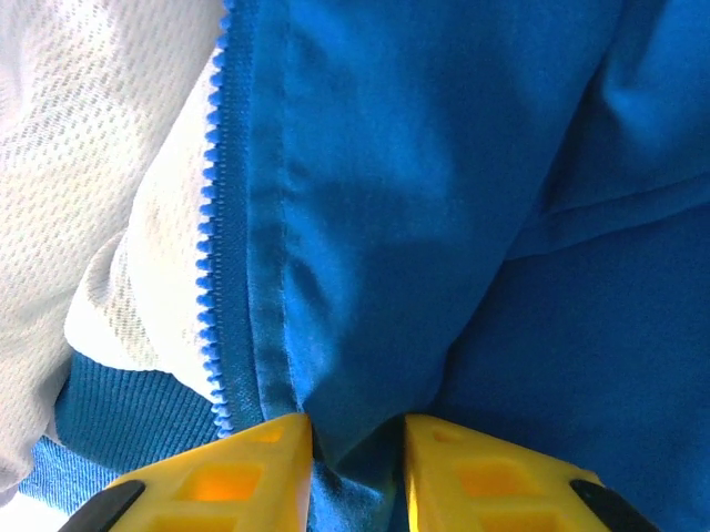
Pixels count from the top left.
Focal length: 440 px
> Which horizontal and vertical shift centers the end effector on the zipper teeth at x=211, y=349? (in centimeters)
2.9 left, 2.0 up
